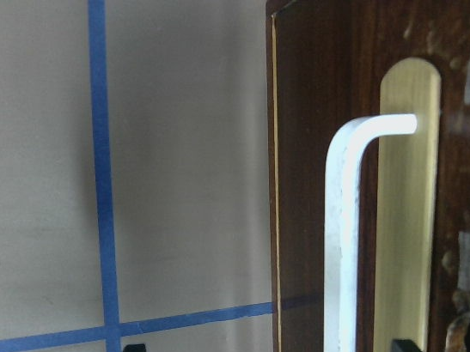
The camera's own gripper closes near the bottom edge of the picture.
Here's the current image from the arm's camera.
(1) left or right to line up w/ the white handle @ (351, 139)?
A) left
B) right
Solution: B)
